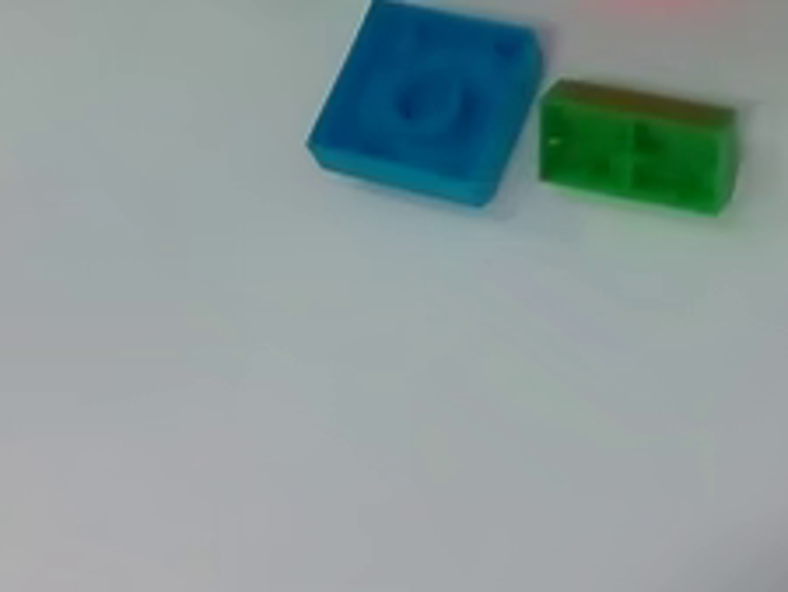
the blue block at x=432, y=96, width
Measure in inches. 1.3
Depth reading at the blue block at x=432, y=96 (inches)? 14.3
